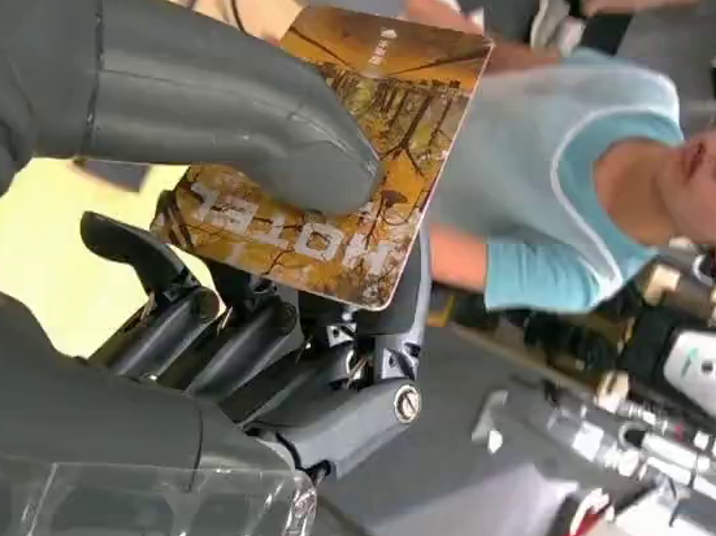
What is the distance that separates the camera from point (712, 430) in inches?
65.21

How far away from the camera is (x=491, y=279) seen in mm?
735

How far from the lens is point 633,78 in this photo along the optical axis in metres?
0.77

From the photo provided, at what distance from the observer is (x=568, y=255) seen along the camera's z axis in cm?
74.7

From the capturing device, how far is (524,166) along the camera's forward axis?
77.9cm

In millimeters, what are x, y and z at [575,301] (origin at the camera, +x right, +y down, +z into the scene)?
(292, 46, 749)

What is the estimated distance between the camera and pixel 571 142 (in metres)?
0.76

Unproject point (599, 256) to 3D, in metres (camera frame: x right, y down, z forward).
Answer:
(0.321, -0.015, 0.741)

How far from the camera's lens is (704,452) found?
64.88 inches

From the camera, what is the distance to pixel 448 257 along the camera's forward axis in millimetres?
733

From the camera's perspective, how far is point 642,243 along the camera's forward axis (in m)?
0.74
